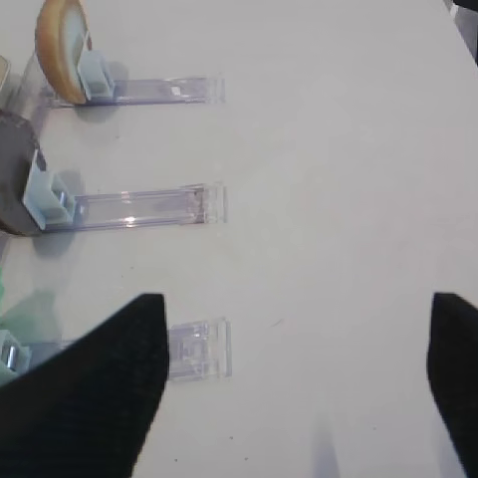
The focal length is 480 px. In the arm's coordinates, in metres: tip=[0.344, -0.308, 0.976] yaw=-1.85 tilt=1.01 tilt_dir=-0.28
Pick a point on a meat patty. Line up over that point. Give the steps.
Meat patty: pixel (7, 169)
Going straight down, the gripper lands at: (294, 472)
Offset right in the picture ≈ -0.196 m
Offset up in the picture ≈ 0.175 m
Picture right, in the arm's axes = (cos(yaw), sin(yaw)) = (cos(-1.85), sin(-1.85)) = (-0.276, -0.961)
Picture up, in the arm's axes = (-sin(yaw), cos(yaw)) = (0.961, -0.276)
Move = offset right * picture right + offset up * picture up = -0.196 * (-0.276, -0.961) + 0.175 * (0.961, -0.276) = (0.222, 0.140) m
New position = tip + move = (0.344, -0.308) + (0.222, 0.140) = (0.566, -0.168) m
Length of the move = sqrt(0.222^2 + 0.140^2) = 0.262 m
Lined up already (within 0.02 m)? 0.262 >= 0.02, so no
